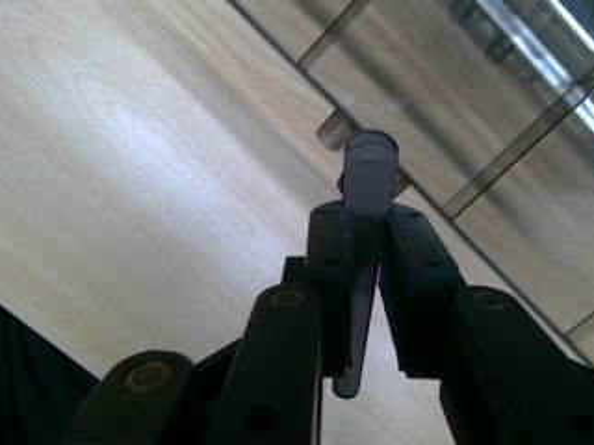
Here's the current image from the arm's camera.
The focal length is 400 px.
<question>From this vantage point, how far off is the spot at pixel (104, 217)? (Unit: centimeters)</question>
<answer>about 24 centimeters</answer>
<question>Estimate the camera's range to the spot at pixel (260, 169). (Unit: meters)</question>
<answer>about 0.22 meters</answer>
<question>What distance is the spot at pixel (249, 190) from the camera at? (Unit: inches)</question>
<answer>about 9 inches</answer>
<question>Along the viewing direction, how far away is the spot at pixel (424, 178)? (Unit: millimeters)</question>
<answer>about 213 millimeters</answer>
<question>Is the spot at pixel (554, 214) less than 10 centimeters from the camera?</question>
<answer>no</answer>
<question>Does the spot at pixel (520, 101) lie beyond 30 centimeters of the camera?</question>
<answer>no</answer>
